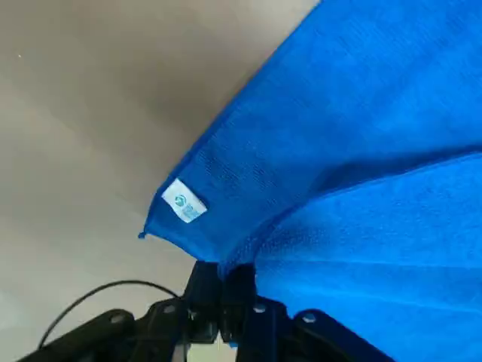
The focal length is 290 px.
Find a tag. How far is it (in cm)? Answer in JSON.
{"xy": [183, 201], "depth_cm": 23.1}
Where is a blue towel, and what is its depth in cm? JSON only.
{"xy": [335, 176], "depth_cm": 20.8}
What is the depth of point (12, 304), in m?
0.328
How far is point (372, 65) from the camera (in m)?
0.171
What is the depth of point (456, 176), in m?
0.195
